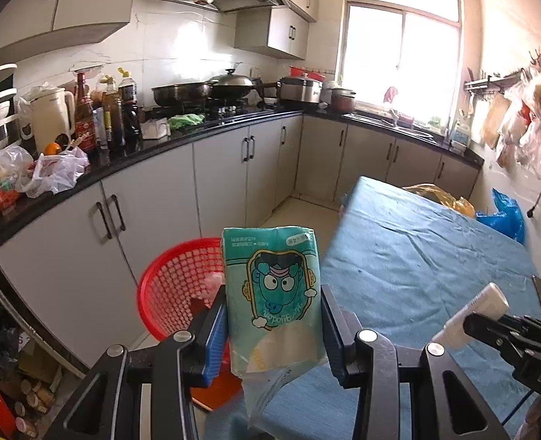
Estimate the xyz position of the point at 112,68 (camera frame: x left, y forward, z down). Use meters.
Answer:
(0.775, 0.765, -0.753)

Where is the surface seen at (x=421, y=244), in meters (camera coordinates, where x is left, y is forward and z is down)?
(-0.324, 0.425, 0.049)

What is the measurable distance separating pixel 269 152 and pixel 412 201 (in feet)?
3.254

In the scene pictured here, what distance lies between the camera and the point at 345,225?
17.86 inches

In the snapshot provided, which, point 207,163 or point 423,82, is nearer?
point 207,163

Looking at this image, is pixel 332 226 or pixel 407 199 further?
pixel 332 226

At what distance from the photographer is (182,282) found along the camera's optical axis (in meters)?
0.376

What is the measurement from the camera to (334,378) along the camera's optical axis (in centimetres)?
20.2

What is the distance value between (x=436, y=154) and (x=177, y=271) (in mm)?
1746

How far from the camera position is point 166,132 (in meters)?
0.741

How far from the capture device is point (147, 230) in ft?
2.488

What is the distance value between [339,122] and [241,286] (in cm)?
175.0

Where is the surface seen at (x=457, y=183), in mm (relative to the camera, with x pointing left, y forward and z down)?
(-1378, 1308, -287)

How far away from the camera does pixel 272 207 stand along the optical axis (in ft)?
5.757

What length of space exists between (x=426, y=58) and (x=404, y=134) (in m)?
1.019

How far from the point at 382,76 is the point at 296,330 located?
2.380 meters

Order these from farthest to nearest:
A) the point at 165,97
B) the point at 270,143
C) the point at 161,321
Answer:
the point at 270,143
the point at 165,97
the point at 161,321

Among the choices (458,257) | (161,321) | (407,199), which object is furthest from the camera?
(407,199)

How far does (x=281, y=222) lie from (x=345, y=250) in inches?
52.84

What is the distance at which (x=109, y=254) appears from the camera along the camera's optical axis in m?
0.622

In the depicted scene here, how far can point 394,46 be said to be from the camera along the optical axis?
4.930ft

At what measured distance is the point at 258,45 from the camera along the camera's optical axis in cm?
136.6

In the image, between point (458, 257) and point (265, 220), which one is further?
point (265, 220)
